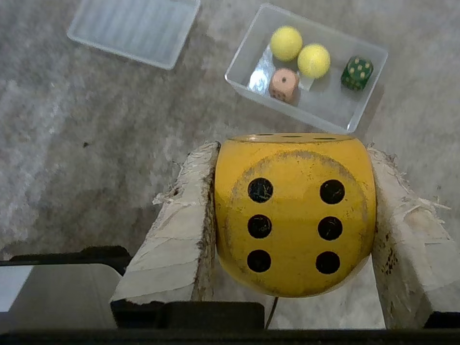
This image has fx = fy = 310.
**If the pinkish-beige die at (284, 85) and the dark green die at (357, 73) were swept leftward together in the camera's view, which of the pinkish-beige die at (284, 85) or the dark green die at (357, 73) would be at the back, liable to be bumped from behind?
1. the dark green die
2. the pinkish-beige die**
1

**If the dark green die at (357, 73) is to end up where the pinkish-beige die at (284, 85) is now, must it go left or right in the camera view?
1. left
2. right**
1

